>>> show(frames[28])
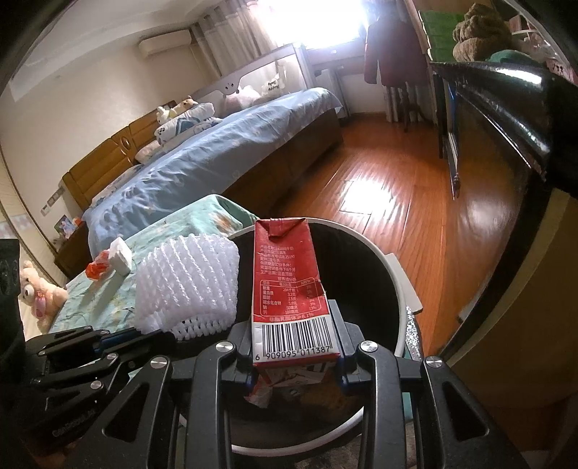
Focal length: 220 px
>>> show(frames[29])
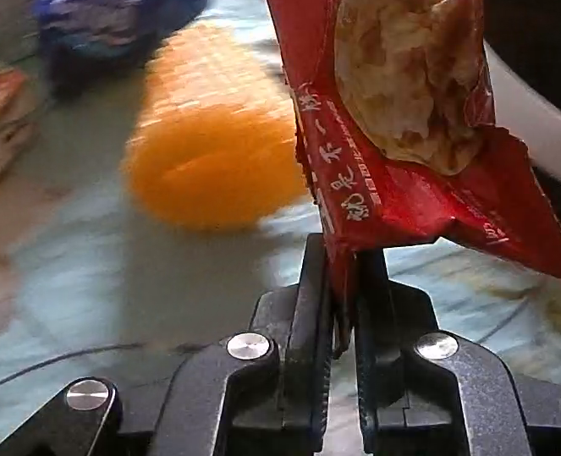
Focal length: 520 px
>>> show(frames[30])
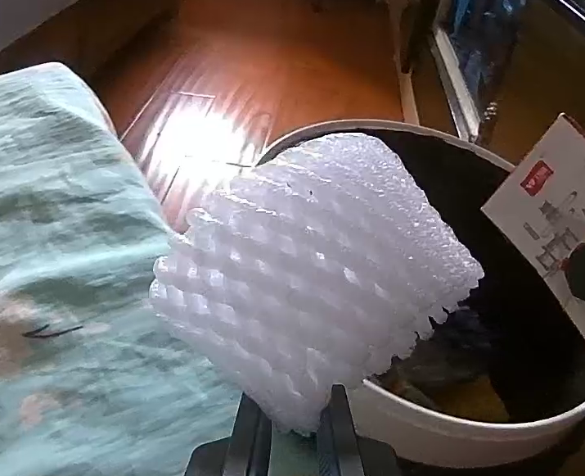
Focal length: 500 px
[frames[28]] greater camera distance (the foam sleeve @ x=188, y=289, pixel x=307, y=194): pixel x=307, y=194
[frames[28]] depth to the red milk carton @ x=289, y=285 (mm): 99
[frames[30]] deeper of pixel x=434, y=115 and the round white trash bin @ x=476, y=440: pixel x=434, y=115
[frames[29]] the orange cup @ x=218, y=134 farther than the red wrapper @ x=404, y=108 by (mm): 78
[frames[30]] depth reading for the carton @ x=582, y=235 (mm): 150
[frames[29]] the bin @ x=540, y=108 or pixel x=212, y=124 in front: pixel x=212, y=124
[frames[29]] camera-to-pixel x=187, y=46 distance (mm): 194
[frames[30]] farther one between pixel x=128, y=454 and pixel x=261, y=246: pixel x=128, y=454
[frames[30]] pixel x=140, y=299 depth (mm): 212
